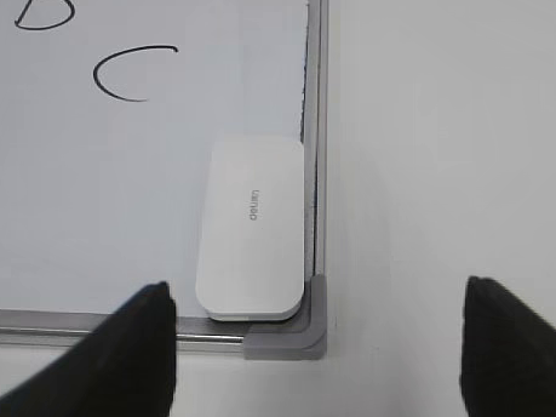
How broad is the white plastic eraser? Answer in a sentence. The real width of the white plastic eraser is roughly 62 mm.
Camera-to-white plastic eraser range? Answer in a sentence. From the lens, the white plastic eraser is about 372 mm away.
